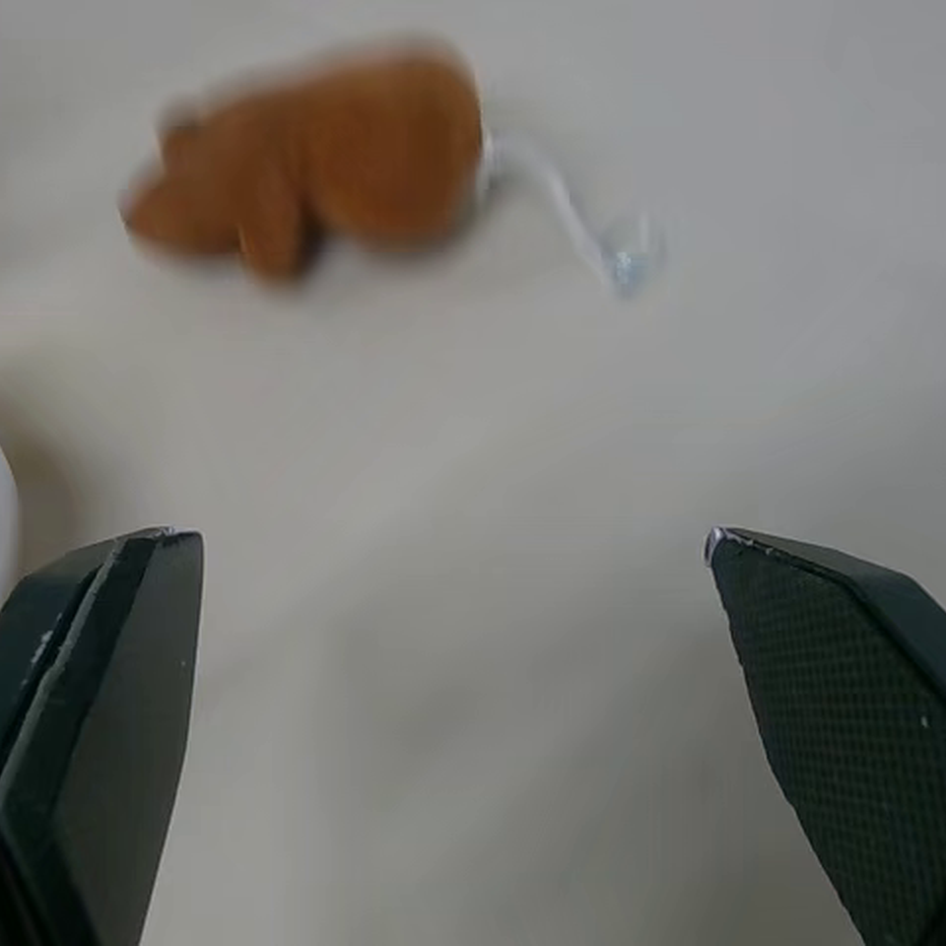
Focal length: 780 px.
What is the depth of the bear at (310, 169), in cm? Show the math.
Real size ≈ 11.1 cm
Endpoints: (122, 216), (480, 127)
Size in pixels = sqrt((480 - 122)^2 + (216 - 127)^2) = 369 px
Depth = focal length * real size / size in pixels = 780 * 11.1 / 369 = 23.5 cm
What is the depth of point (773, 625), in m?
0.088
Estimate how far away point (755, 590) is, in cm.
9.2
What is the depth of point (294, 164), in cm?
22.3
